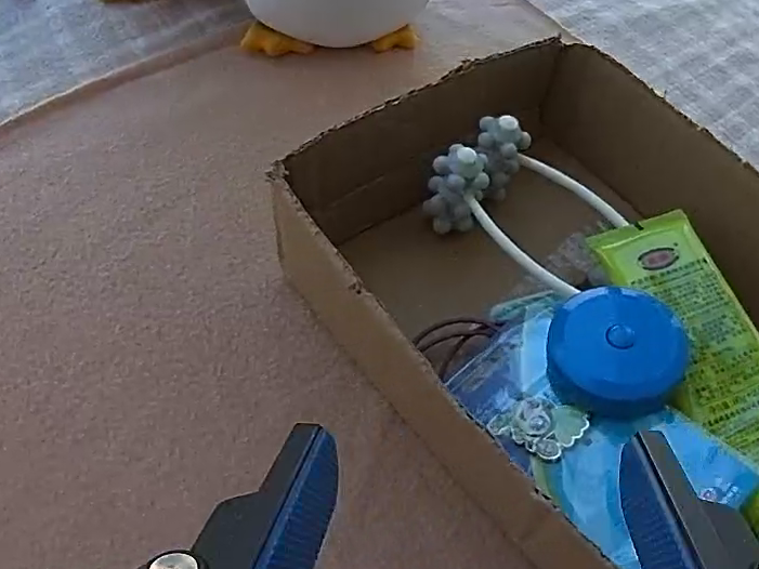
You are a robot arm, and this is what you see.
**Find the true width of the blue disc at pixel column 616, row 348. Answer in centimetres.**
roughly 4.9 centimetres

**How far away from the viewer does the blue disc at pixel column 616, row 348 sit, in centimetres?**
The depth is 22.0 centimetres.

